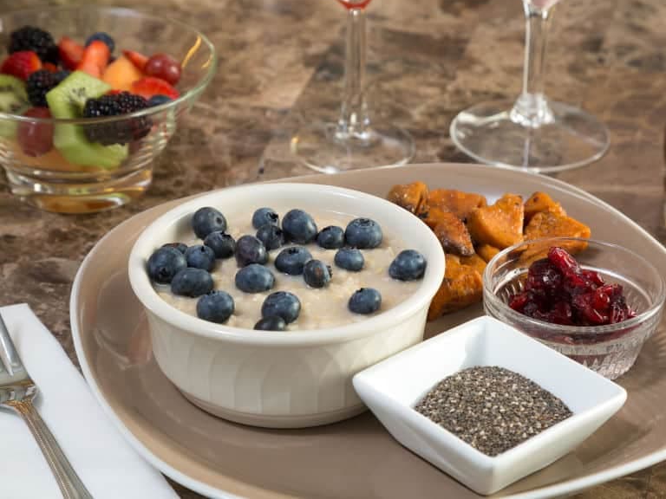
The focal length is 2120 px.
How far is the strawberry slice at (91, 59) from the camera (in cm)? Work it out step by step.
Opposite edges: (102, 40), (88, 74)
True size ≈ 2.0 cm
Size in pixels = √((102 − 88)² + (74 − 40)²) = 37 px
Distance = focal length × true size ÷ size in pixels = 2120 × 2.0 ÷ 37 = 114.6 cm
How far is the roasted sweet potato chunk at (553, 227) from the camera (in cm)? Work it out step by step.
Opposite edges: (524, 230), (590, 229)
True size ≈ 3.3 cm
Size in pixels = √((590 − 524)² + (230 − 229)²) = 66 px
Distance = focal length × true size ÷ size in pixels = 2120 × 3.3 ÷ 66 = 106.0 cm
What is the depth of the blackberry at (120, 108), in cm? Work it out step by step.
Opposite edges: (82, 118), (148, 118)
True size ≈ 3.4 cm
Size in pixels = 148 − 82 = 66 px
Distance = focal length × true size ÷ size in pixels = 2120 × 3.4 ÷ 66 = 109.2 cm
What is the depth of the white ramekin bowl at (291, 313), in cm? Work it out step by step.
Opposite edges: (127, 269), (445, 269)
True size ≈ 14.2 cm
Size in pixels = 445 − 127 = 318 px
Distance = focal length × true size ÷ size in pixels = 2120 × 14.2 ÷ 318 = 94.7 cm
